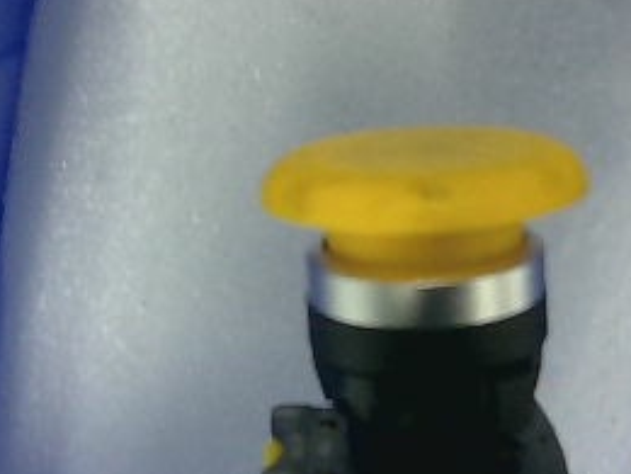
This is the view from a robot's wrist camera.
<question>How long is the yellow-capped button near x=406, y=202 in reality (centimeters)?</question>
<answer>4.1 cm.</answer>
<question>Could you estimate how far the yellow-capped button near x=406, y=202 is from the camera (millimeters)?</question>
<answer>143 mm.</answer>
